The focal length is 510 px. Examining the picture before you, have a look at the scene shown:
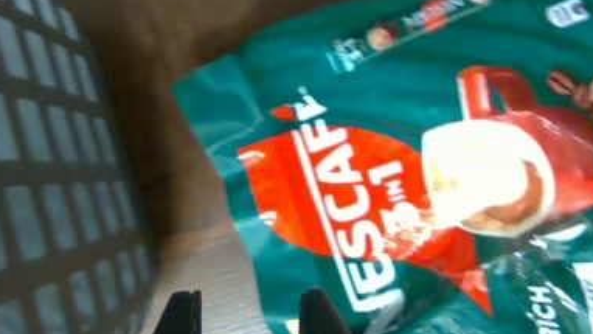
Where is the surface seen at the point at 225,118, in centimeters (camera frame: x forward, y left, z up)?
(27.4, 3.9, 2.7)

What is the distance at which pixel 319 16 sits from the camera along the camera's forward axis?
0.763 ft

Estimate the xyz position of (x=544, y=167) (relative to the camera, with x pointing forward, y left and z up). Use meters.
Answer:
(0.201, -0.095, 0.000)

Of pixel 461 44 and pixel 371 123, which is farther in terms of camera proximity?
pixel 371 123

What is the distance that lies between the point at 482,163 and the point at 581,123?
38 mm

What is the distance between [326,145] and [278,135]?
32 mm

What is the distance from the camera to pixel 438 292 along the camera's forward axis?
0.737 ft

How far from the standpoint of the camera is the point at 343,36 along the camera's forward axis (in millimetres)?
223

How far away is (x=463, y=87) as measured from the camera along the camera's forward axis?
0.673 ft

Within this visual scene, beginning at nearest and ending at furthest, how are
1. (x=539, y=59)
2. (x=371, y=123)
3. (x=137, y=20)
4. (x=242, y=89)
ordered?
1. (x=539, y=59)
2. (x=371, y=123)
3. (x=242, y=89)
4. (x=137, y=20)

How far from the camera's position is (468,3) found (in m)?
0.208

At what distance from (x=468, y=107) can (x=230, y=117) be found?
0.409 feet

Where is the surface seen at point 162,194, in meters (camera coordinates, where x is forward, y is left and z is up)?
(0.311, 0.084, -0.017)

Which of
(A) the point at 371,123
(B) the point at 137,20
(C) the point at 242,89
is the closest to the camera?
(A) the point at 371,123

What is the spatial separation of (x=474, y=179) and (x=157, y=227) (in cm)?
19.0

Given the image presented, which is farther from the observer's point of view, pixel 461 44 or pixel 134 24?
pixel 134 24

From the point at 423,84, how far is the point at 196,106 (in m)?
0.123

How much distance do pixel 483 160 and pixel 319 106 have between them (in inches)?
3.02

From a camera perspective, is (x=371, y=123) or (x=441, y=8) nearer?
(x=441, y=8)

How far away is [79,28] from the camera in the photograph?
31.7 cm

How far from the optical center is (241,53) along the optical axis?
0.255 metres

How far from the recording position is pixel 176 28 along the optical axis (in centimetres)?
30.9

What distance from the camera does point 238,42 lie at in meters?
0.304
